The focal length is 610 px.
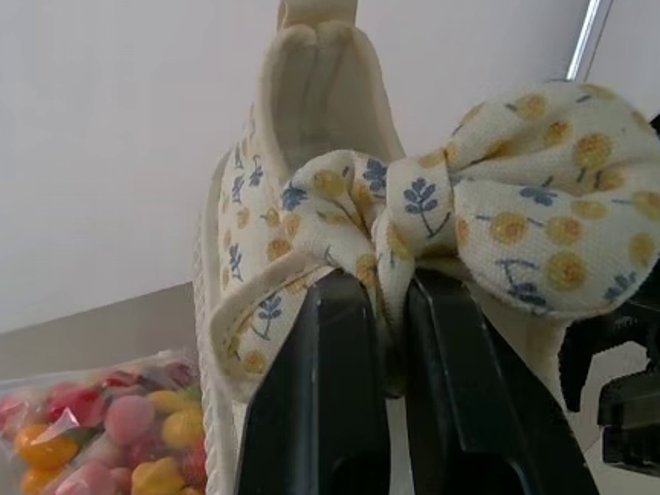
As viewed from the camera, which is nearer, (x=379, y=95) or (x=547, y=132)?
(x=547, y=132)

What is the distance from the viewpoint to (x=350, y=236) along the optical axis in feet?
0.320

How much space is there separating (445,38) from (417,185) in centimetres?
69.1

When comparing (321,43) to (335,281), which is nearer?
(335,281)

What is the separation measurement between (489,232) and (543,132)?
0.020m

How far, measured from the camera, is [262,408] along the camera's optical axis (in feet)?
0.218

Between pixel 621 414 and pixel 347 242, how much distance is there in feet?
0.298

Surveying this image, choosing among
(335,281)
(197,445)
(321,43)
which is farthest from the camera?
(197,445)

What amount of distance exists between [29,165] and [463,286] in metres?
0.477

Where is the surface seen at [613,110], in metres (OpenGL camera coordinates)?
(0.041, 0.020, -0.086)

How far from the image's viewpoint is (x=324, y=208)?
0.344ft

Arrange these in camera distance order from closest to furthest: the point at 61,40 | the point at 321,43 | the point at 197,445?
1. the point at 321,43
2. the point at 197,445
3. the point at 61,40

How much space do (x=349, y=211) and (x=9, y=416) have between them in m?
0.362

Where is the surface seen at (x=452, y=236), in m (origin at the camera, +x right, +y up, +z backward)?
(0.018, 0.002, -0.086)

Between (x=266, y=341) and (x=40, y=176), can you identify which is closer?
(x=266, y=341)

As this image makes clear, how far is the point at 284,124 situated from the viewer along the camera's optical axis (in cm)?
14.2

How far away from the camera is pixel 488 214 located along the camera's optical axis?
0.266 feet

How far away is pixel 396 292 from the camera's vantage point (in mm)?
87

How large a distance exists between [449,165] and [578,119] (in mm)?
19

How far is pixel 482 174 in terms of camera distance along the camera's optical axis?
3.49 inches

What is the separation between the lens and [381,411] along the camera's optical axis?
6.4 cm

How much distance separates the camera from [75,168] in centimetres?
50.3

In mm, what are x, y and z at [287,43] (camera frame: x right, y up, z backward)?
(-10, 47, -138)
